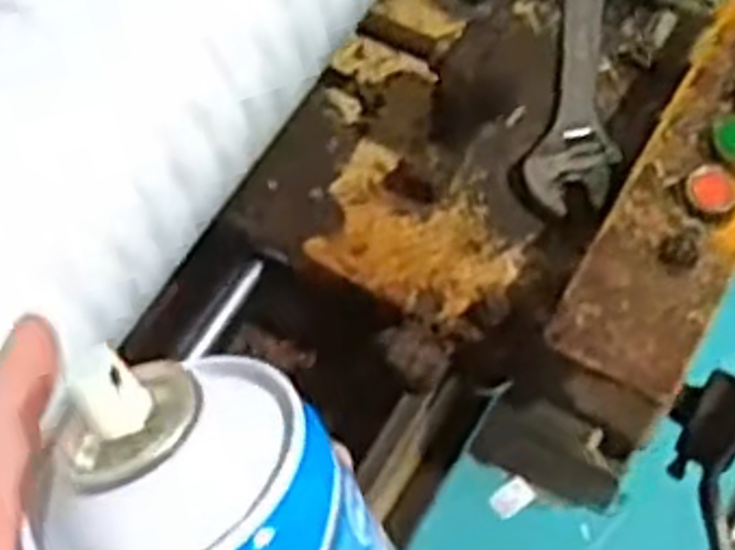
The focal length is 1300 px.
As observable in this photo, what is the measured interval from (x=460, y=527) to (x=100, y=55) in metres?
1.12

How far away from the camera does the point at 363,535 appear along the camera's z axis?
27.0 cm

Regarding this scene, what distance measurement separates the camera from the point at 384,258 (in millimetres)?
756

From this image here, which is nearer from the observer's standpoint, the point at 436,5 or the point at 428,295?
the point at 428,295

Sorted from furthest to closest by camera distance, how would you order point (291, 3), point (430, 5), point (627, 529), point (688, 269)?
point (627, 529)
point (430, 5)
point (688, 269)
point (291, 3)

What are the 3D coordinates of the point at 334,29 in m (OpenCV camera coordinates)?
(-0.016, -0.118, 0.620)

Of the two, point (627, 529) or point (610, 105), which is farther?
point (627, 529)

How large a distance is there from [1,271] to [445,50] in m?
0.33

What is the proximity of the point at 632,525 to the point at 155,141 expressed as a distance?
1110 millimetres

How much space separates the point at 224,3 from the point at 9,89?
4.36 inches

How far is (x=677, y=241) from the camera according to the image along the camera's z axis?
2.270 ft

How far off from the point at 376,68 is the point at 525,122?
0.10 meters

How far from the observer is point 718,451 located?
2.698 feet

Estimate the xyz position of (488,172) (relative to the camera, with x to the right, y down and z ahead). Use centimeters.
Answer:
(7.4, -6.3, 79.1)

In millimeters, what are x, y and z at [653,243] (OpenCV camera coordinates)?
(151, -17, 691)

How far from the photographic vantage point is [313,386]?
33.51 inches

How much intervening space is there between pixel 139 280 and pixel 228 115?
3.27 inches

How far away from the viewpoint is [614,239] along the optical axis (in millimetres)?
691

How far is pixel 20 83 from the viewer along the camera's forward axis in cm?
51.5

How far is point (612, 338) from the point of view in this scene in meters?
0.66

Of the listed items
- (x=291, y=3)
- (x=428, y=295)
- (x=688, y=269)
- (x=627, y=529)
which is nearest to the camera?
(x=291, y=3)

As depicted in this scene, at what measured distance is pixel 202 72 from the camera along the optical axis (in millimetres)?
563

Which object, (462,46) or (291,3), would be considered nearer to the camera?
(291,3)
